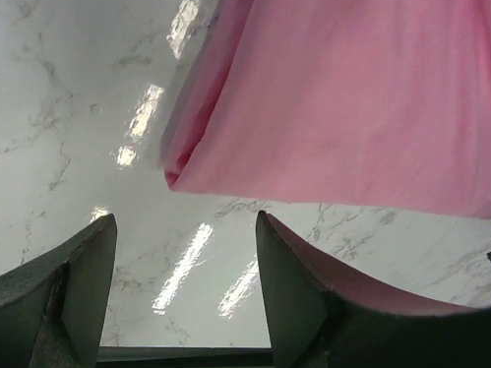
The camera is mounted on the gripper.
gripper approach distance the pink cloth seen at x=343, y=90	7.3 cm
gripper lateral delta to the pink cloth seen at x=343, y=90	right by 7.9 cm
